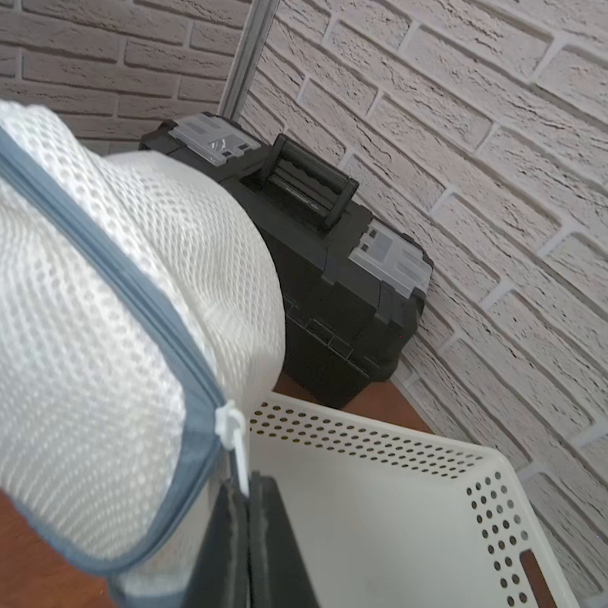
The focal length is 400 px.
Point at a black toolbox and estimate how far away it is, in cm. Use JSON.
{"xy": [354, 271], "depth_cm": 45.2}
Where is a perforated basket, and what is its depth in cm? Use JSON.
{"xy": [417, 528], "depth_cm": 44.9}
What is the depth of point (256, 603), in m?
0.062
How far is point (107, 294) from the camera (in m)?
0.101
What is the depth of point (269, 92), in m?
0.816
